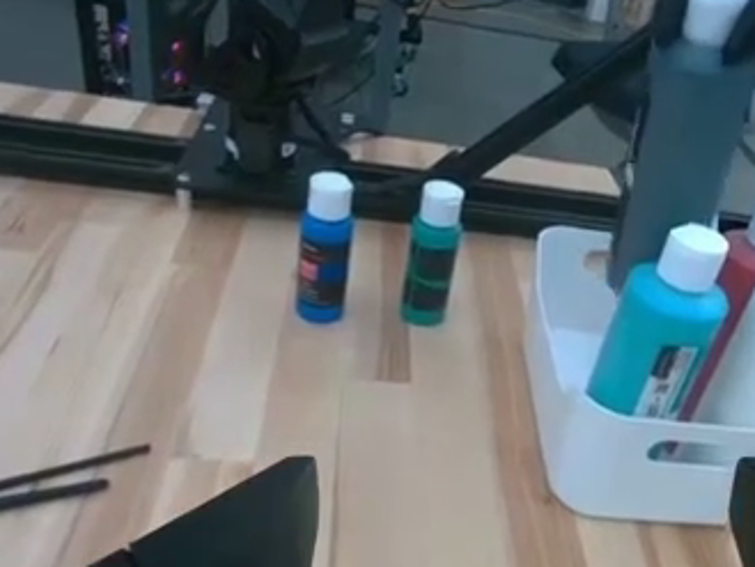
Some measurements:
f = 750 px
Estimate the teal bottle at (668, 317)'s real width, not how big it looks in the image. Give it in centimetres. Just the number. 4.7
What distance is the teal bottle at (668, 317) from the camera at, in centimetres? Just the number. 34.0
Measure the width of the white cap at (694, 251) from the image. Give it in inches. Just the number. 1.0
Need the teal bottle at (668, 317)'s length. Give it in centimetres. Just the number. 9.8
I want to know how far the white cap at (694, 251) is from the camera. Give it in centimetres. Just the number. 33.2
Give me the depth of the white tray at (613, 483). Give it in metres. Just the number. 0.397
